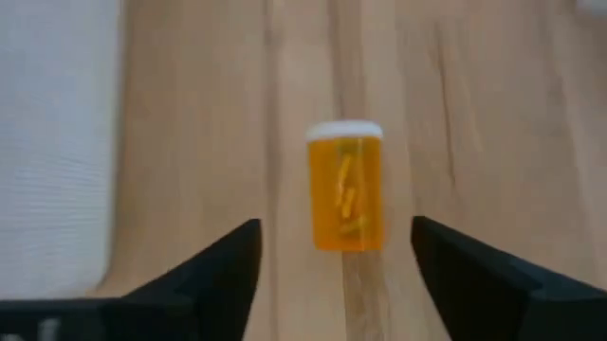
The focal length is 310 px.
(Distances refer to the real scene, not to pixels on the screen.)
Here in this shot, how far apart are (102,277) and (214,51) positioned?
0.624 feet

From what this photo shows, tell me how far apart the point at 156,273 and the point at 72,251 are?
5.4 cm

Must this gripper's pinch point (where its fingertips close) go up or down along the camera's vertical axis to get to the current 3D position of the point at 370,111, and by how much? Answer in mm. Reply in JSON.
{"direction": "up", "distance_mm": 62}

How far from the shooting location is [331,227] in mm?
183

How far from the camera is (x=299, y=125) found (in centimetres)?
21.9

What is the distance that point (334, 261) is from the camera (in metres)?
0.20

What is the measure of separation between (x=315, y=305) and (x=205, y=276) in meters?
0.15

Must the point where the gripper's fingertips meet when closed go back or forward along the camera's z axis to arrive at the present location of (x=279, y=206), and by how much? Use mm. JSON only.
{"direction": "forward", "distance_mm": 103}

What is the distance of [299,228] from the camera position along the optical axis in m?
0.21

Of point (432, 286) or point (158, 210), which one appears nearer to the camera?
point (432, 286)

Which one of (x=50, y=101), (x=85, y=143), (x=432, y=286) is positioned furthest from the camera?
(x=85, y=143)

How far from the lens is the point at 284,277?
20.4 centimetres

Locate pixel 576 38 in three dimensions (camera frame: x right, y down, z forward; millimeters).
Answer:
(176, -88, 198)

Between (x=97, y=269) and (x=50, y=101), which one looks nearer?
(x=50, y=101)

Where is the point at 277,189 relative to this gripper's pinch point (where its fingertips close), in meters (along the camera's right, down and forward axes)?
(-0.030, -0.007, 0.105)

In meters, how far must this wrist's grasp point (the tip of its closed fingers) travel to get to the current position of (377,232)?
0.09

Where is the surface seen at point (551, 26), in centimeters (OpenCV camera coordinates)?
(16.4, -9.8, 20.2)

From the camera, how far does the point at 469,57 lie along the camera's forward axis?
0.21m

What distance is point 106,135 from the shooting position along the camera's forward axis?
0.746 ft

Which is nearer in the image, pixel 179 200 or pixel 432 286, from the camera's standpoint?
pixel 432 286

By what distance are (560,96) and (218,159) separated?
23.2cm

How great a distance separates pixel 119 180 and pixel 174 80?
88mm

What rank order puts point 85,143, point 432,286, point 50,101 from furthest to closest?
point 85,143 → point 50,101 → point 432,286

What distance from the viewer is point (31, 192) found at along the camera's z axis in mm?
173

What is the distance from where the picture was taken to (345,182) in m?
0.18

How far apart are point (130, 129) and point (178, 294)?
223mm

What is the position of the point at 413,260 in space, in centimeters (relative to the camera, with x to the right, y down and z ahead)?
(6.8, 5.5, 19.3)
